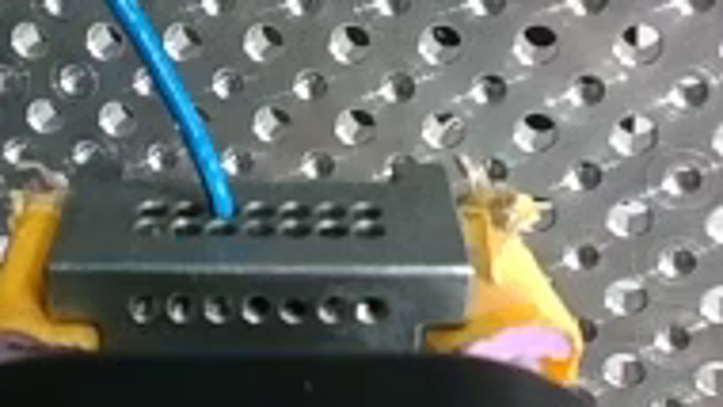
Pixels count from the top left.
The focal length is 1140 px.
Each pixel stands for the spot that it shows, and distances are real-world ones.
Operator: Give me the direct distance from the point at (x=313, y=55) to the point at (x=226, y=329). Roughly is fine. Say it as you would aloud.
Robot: Six inches
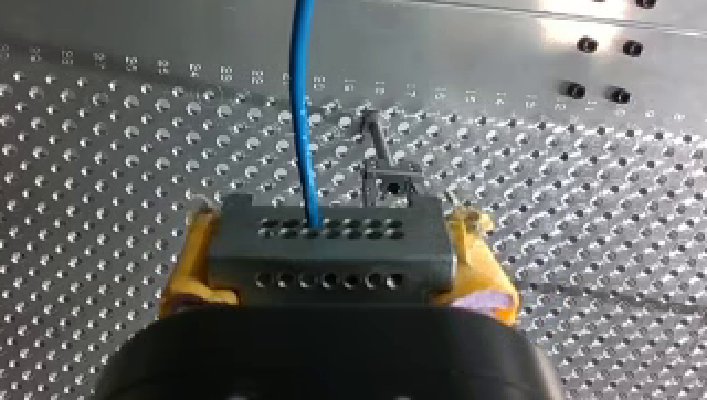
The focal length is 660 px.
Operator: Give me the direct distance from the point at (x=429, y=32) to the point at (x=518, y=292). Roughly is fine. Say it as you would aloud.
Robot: Eight inches
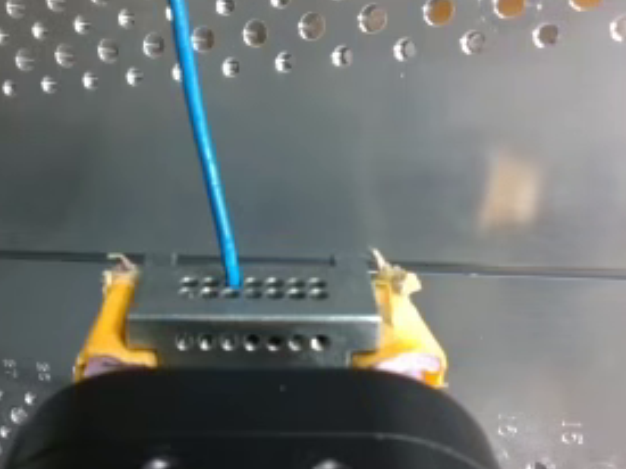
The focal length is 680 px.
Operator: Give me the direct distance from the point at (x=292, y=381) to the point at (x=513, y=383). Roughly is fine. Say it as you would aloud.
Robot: Seven inches
